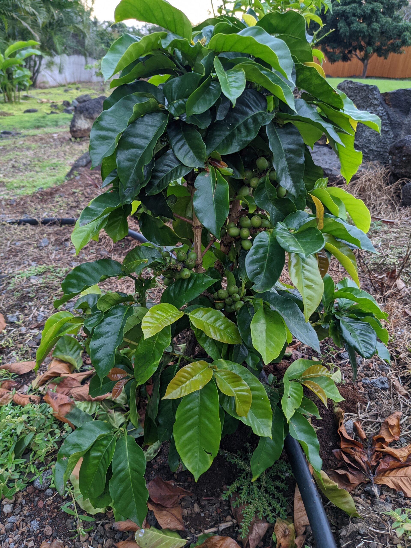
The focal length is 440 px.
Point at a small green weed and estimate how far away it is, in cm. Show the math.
Position in the image: (258, 489)
Opposite edges: (245, 445), (272, 524)
Size in the image = sqrt((272 - 245)^2 + (524 - 445)^2) = 83 px
Real size ≈ 15.0 cm
Distance = focal length * real size / size in the image = 440 * 15.0 / 83 = 79.5 cm
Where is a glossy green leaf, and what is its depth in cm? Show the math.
Position in the image: (198, 429)
Opposite edges: (194, 479), (207, 383)
Size in the image = sqrt((207 - 194)^2 + (479 - 383)^2) = 97 px
Real size ≈ 14.1 cm
Distance = focal length * real size / size in the image = 440 * 14.1 / 97 = 64.0 cm
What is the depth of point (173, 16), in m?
0.560
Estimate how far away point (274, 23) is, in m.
0.601
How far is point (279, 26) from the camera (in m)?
0.602
